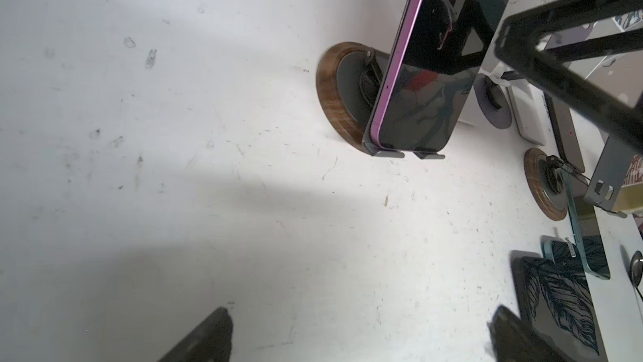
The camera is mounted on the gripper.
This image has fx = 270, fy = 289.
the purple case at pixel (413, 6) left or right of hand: right
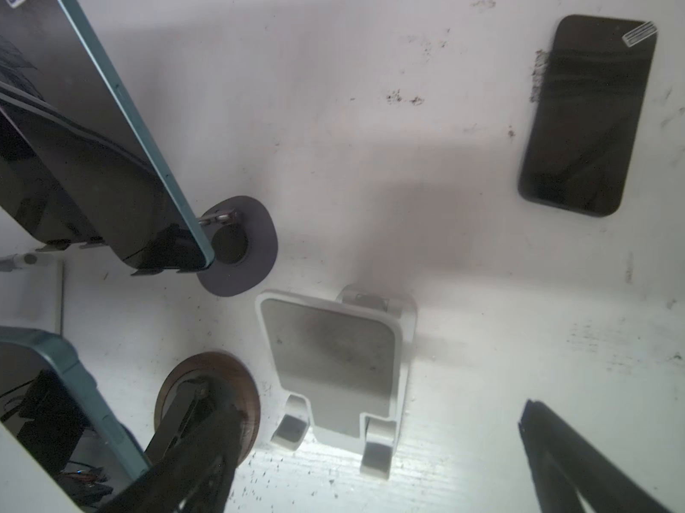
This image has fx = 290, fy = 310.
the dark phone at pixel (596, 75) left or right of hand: right
